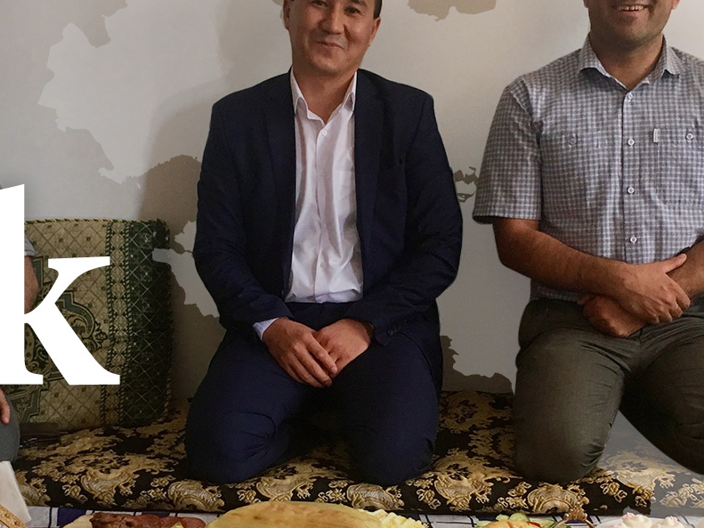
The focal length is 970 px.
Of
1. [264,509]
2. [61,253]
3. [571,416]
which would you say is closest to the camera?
[264,509]

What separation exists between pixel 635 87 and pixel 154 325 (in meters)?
1.25

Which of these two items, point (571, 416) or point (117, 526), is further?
point (571, 416)

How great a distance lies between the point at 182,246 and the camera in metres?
2.47

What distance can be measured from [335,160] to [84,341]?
2.43 ft

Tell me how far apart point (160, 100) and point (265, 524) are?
1.35m

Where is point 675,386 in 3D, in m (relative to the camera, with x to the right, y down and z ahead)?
(0.68, 0.26, 2.09)

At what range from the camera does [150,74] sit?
241 centimetres

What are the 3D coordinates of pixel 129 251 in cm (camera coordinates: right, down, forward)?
(-55, -3, 235)

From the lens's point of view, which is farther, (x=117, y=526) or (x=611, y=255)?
(x=611, y=255)

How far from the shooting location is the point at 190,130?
2434 millimetres

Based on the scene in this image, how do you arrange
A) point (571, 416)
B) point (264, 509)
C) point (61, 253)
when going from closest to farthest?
point (264, 509) → point (571, 416) → point (61, 253)

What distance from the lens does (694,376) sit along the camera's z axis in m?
2.07

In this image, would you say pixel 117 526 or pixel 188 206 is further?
pixel 188 206

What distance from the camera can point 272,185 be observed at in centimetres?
222

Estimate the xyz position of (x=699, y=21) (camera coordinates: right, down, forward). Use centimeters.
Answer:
(79, -55, 230)

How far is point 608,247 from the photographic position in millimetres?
2209

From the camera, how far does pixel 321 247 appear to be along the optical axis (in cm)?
224

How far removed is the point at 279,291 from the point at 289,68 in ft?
1.91

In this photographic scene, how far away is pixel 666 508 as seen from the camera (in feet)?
6.24

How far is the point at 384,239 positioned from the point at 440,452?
0.50 meters

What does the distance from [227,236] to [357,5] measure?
23.4 inches

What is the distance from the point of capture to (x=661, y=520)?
1.53m
